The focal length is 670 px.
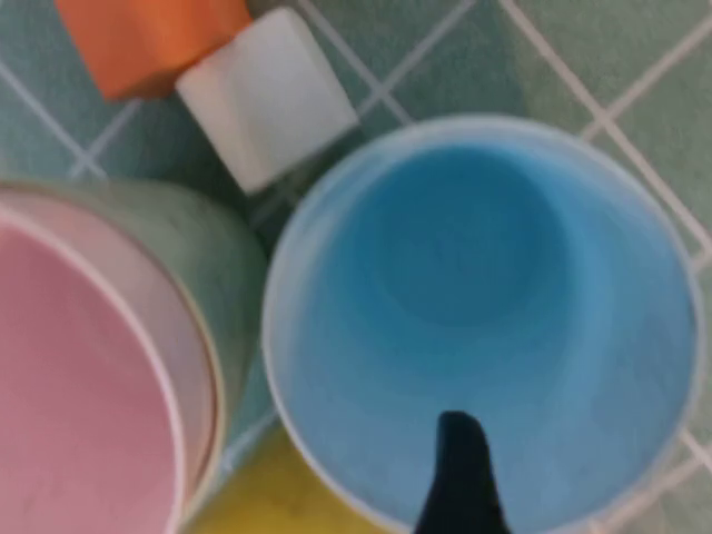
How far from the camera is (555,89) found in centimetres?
18.6

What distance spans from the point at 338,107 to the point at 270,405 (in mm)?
101

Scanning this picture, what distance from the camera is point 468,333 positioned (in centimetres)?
19.5

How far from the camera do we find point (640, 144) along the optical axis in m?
0.188

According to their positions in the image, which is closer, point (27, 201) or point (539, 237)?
point (27, 201)

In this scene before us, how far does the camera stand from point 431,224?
194 mm

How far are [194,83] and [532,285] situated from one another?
0.106 meters

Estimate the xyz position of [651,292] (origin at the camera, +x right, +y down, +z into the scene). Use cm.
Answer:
(6.2, 0.3, 13.8)

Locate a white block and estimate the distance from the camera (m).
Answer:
(268,94), 0.168 m

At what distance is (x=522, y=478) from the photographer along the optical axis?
14.5 cm

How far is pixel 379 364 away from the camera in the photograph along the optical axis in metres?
0.172

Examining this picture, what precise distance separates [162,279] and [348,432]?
0.055 metres

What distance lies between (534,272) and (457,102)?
0.052 metres

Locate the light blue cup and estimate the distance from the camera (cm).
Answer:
[478, 313], 19.7 cm

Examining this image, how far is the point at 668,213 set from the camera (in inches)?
7.51

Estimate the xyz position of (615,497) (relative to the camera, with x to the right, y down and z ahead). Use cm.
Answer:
(5.1, 4.3, 13.0)

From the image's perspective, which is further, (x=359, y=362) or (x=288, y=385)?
(x=359, y=362)

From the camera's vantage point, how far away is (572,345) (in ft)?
0.534

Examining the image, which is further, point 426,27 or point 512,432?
point 426,27
